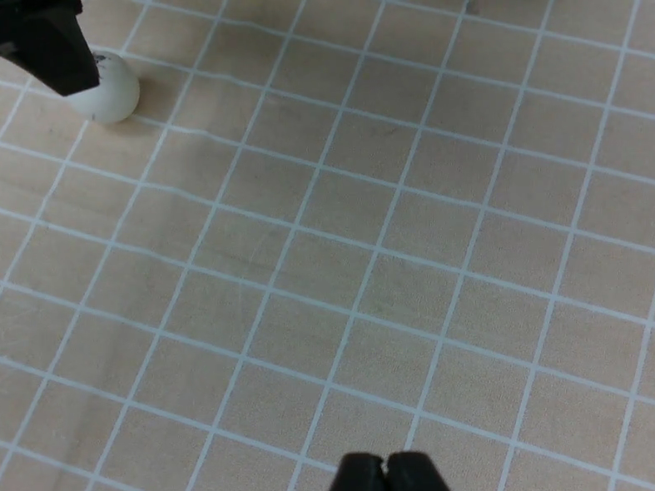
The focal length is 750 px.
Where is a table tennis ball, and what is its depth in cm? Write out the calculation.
Pixel: (104, 102)
Edges: (91, 120), (125, 61)
Size in the image = √((125 - 91)² + (120 - 61)²) = 68 px
Real size ≈ 3.9 cm
Depth = focal length × real size / size in the image = 750 × 3.9 / 68 = 43.0 cm
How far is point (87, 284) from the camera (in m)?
0.415
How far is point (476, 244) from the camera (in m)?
0.403
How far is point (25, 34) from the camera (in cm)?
34.5
